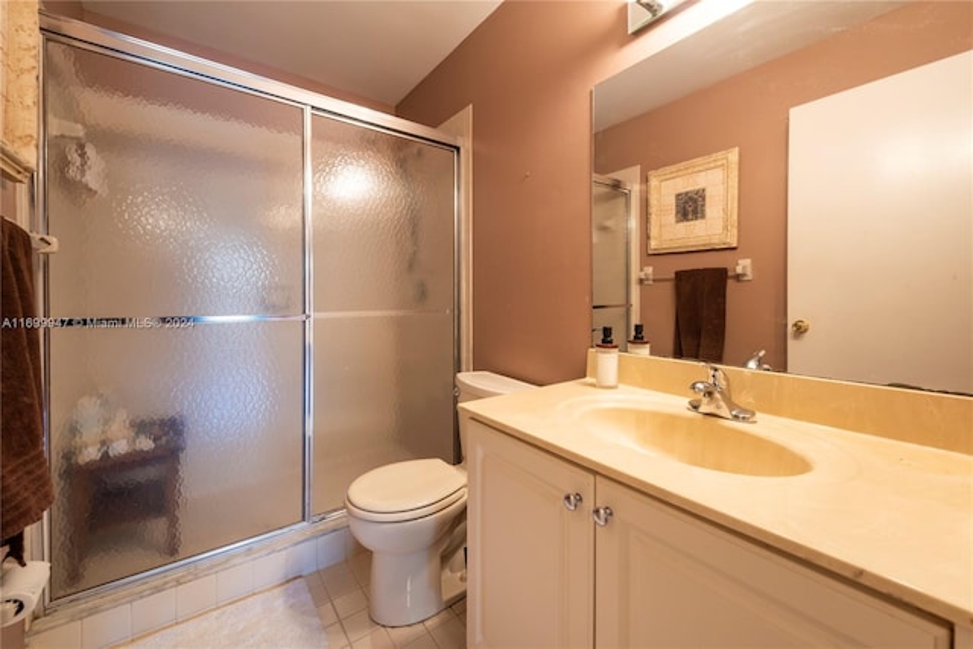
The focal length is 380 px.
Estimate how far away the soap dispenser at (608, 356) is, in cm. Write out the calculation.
Edge pixels: (606, 325), (606, 388)
Physical size ≈ 20.2 cm
Apparent size = 388 − 325 = 63 px
Depth = focal length × physical size ÷ apparent size = 380 × 20.2 ÷ 63 = 121.8 cm
